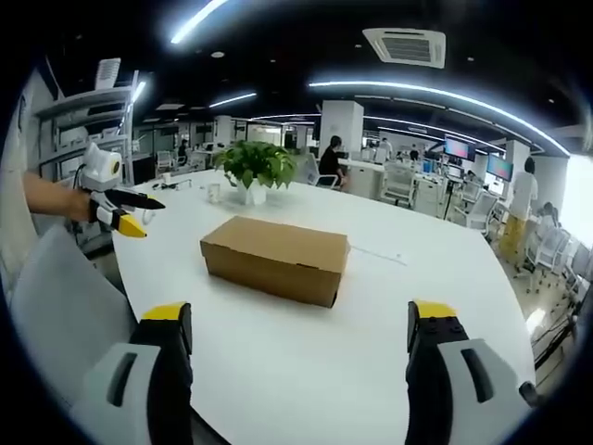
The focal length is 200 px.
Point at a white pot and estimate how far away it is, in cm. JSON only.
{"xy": [254, 195], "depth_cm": 87.6}
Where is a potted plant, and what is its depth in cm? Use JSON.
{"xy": [258, 166], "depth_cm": 78.6}
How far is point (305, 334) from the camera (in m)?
0.292
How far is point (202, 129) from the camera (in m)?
5.704
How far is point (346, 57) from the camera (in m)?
2.327
